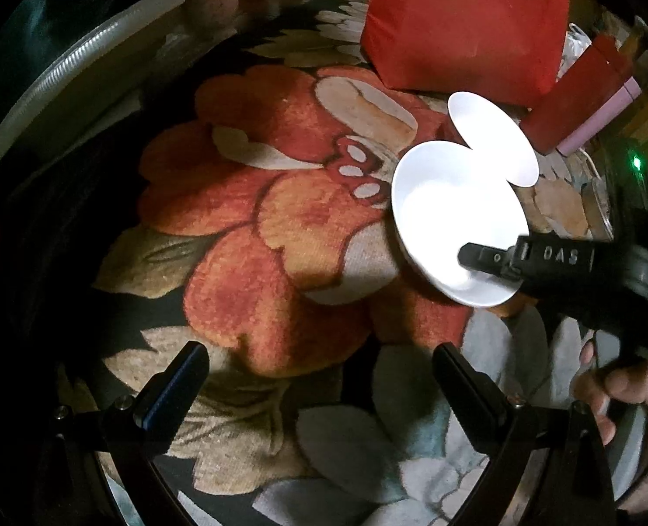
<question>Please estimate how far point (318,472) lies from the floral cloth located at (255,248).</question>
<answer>Roughly 6.2 inches in a straight line.</answer>
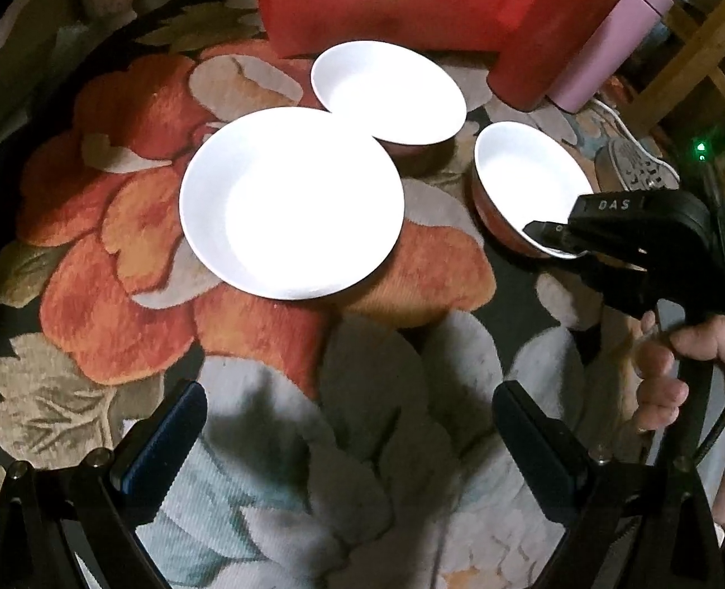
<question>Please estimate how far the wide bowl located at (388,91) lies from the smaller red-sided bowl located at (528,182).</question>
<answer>Roughly 5.1 inches in a straight line.</answer>
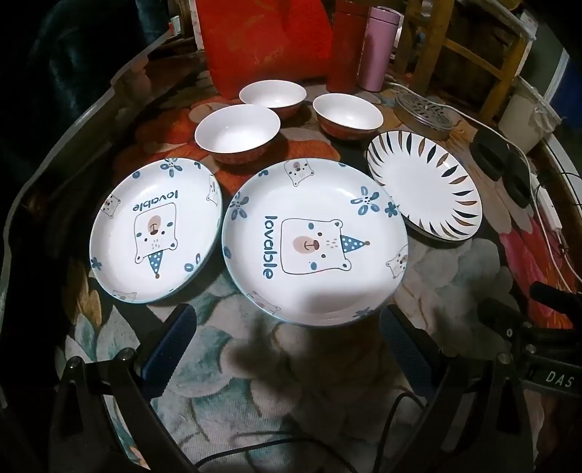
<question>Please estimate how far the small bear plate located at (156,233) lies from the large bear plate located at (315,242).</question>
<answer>Roughly 7.3 inches in a straight line.</answer>
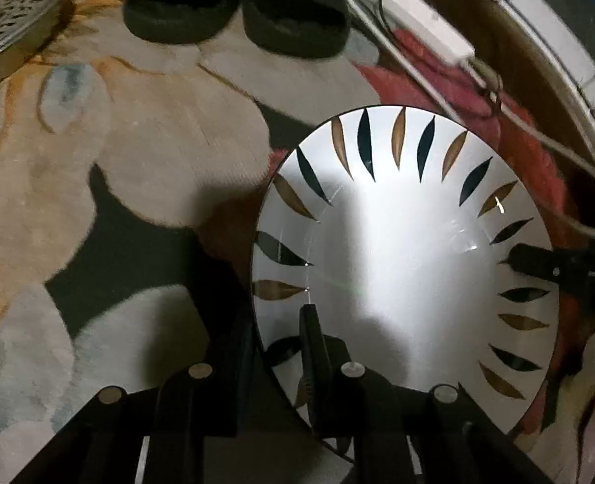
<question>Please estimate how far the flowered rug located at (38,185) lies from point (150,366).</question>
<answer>Roughly 4.9 inches in a straight line.</answer>
